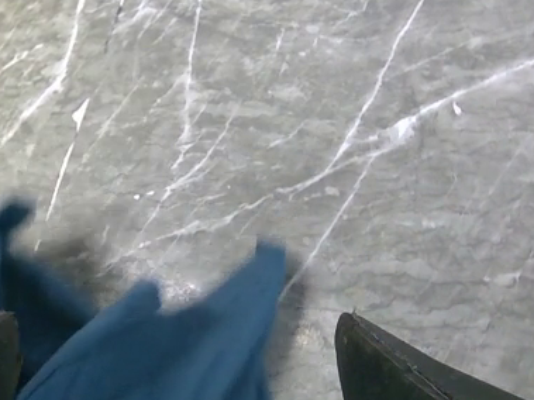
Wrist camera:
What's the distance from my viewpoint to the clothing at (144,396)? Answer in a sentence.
Along the camera's viewing axis, the clothing at (144,396) is 0.333 meters out.
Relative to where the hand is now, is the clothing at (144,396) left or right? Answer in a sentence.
In the photo, the clothing at (144,396) is found to the left of the gripper.
